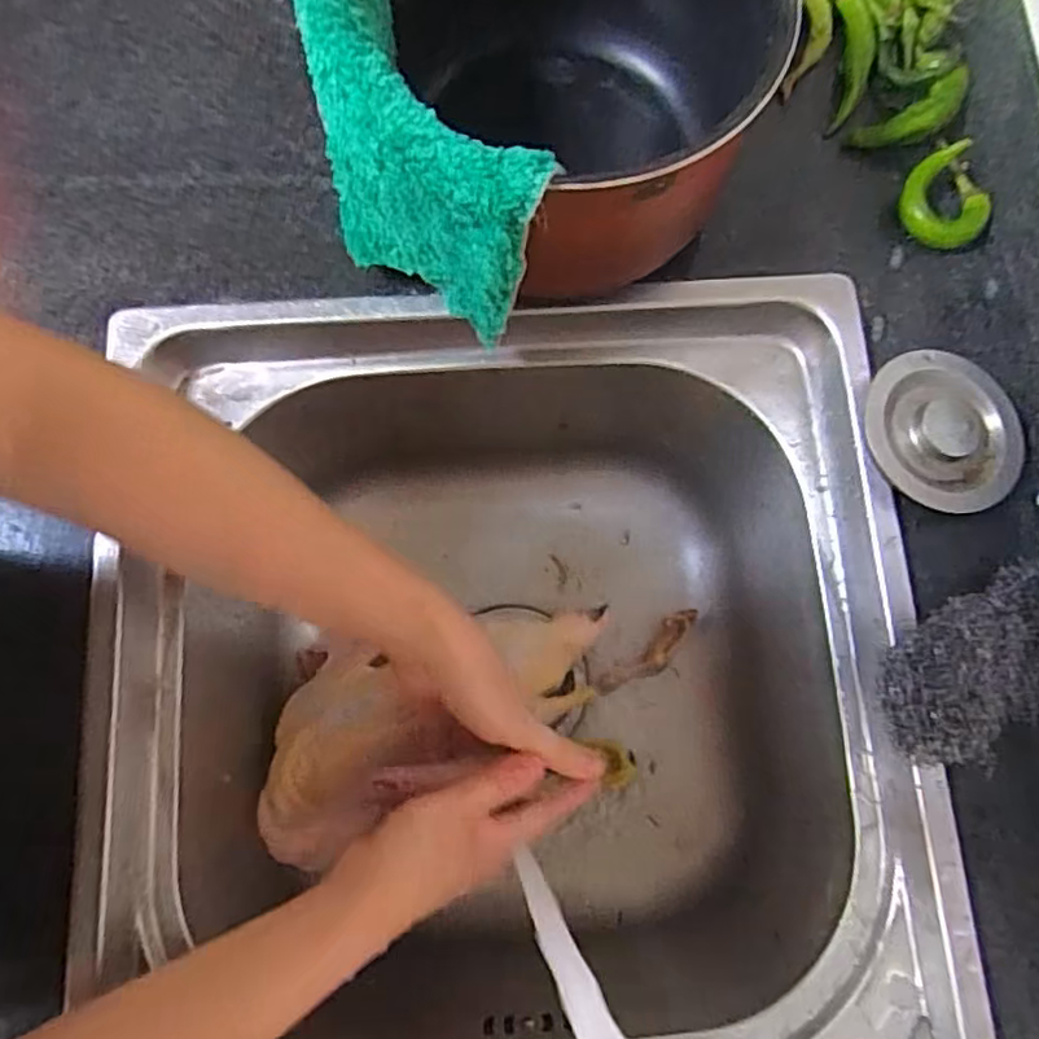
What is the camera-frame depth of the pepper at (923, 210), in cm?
42.0
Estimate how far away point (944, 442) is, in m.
0.381
